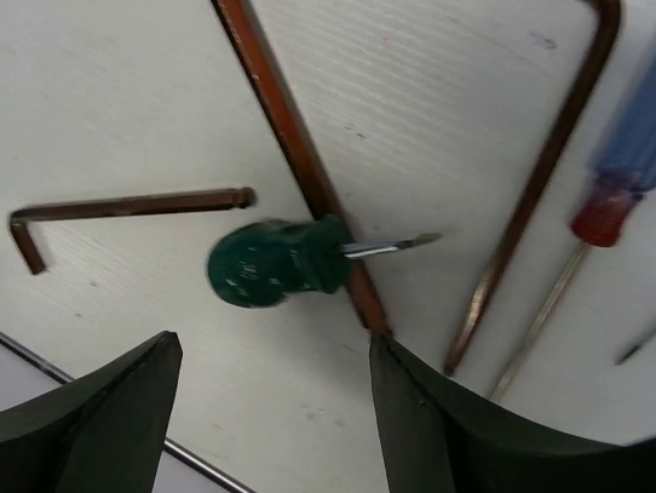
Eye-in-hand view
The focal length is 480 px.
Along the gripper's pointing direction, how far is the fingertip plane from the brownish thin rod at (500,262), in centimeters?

3.3 cm more.

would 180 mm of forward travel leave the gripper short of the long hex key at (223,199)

no

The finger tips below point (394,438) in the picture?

No.

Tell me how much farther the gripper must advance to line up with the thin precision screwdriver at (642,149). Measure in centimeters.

I'd say 3.2 cm.

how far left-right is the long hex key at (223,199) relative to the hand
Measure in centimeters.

2.4 cm to the left, roughly.

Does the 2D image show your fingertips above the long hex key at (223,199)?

No.

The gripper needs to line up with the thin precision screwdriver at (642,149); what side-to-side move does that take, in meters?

0.103 m to the right.

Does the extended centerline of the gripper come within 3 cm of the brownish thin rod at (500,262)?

no

